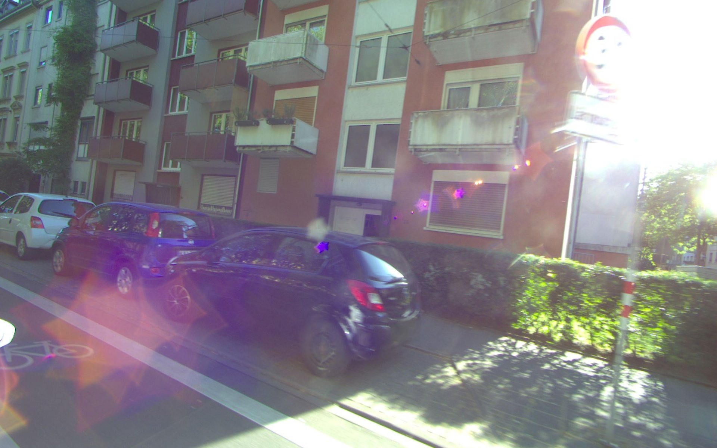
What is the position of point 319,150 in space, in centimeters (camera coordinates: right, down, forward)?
(-139, -274, 1254)

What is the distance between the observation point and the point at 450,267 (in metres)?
7.03

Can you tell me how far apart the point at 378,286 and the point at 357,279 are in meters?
0.23

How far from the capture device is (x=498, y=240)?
30.7 ft

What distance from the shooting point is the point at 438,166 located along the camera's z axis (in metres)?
10.3

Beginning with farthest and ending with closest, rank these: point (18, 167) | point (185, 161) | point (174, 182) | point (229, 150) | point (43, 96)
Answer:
point (43, 96)
point (18, 167)
point (174, 182)
point (185, 161)
point (229, 150)

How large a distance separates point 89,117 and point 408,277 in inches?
957

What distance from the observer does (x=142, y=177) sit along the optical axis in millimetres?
18993

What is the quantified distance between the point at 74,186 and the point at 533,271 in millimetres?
25765

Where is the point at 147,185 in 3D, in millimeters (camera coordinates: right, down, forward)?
(-10493, -2308, 18172)

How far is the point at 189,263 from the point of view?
5.09 meters

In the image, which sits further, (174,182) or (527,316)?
(174,182)

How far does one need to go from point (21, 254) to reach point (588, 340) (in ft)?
38.5

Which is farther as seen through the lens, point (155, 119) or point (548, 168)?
point (155, 119)

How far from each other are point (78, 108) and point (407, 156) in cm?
2166

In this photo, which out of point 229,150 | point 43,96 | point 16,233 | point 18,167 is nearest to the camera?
point 16,233

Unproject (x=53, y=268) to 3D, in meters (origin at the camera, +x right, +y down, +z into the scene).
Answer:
(-5.89, 0.63, 7.08)

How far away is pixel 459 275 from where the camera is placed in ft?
22.4

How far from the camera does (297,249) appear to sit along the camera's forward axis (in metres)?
4.45

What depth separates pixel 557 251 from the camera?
28.5 ft

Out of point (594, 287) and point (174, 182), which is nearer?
point (594, 287)

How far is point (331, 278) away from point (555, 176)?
23.8ft

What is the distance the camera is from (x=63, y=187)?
21.3 m
